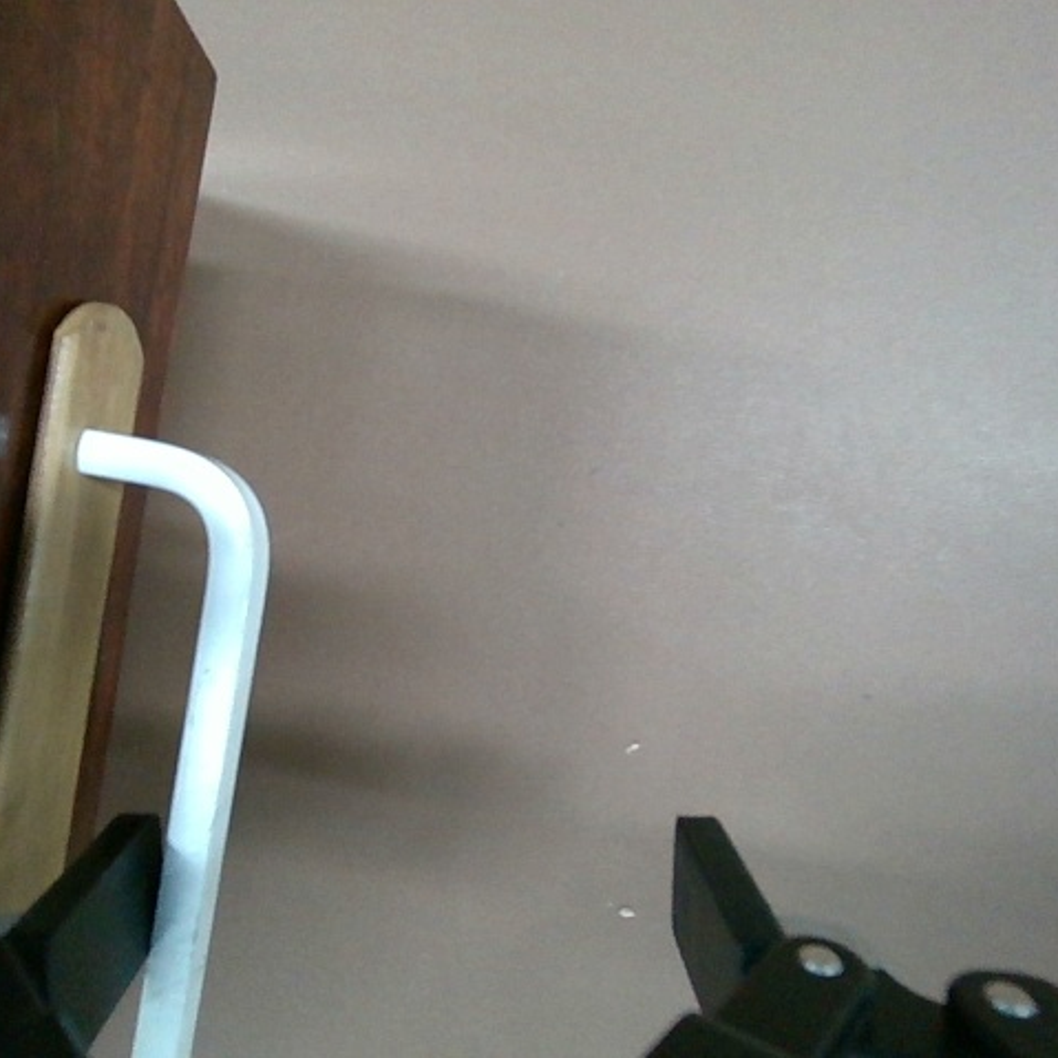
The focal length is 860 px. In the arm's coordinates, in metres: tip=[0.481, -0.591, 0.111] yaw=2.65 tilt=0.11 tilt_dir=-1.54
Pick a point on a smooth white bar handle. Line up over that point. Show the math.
Smooth white bar handle: pixel (208, 705)
Going straight down, the gripper lands at: (465, 729)
Error right in the image ≈ -0.031 m
Error up in the image ≈ 0.036 m
Image right, in the arm's axes = (cos(yaw), sin(yaw)) = (cos(2.65), sin(2.65)) = (-0.882, 0.472)
Image up, in the arm's axes = (-sin(yaw), cos(yaw)) = (-0.472, -0.882)
Move = error right × image right + error up × image up = -0.031 × (-0.882, 0.472) + 0.036 × (-0.472, -0.882) = (0.010, -0.046) m
Target = tip + move = (0.481, -0.591) + (0.010, -0.046) = (0.491, -0.637) m
Length of the move = √(0.010² + (-0.046)²) = 0.047 m
Lined up already (within 0.02 m)? 0.047 ≥ 0.02, so no
